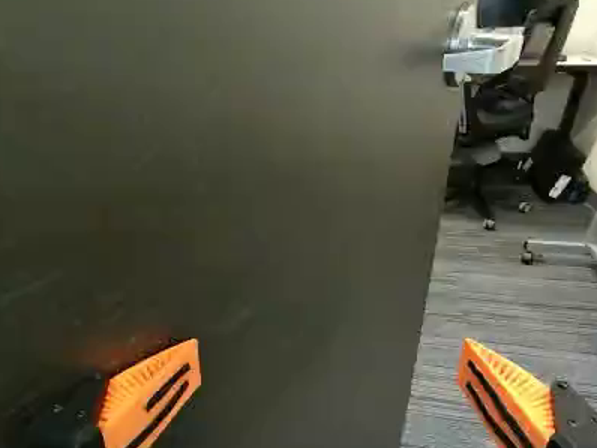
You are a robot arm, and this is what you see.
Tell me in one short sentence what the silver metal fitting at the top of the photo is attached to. It is attached to the large dark panel, near its right edge.
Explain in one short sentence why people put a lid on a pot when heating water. A lid traps heat and steam, so the water boils faster.
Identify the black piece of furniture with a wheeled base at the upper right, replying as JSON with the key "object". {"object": "office chair"}
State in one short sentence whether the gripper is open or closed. The gripper is open.
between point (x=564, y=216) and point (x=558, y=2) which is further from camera point (x=564, y=216)
